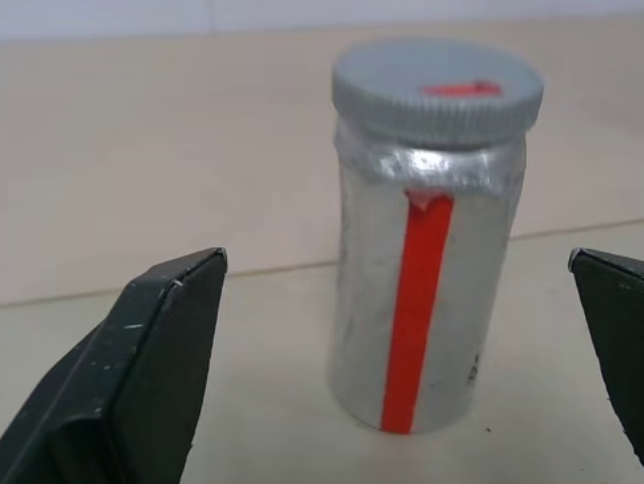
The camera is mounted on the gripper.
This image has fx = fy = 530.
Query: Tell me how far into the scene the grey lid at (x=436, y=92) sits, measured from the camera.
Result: approx. 11.0 cm
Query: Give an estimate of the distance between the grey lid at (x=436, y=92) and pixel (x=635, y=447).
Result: approx. 7.5 cm
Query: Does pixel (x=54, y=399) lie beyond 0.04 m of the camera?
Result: yes
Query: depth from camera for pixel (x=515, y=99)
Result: approx. 10.8 cm
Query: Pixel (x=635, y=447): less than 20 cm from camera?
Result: yes
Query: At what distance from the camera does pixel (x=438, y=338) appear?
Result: approx. 13.9 cm
